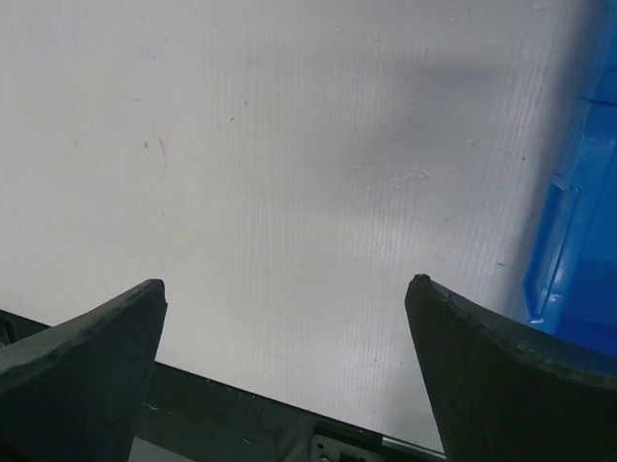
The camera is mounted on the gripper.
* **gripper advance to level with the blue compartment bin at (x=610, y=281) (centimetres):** 5.5
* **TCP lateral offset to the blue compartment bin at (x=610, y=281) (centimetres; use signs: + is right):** 20.4
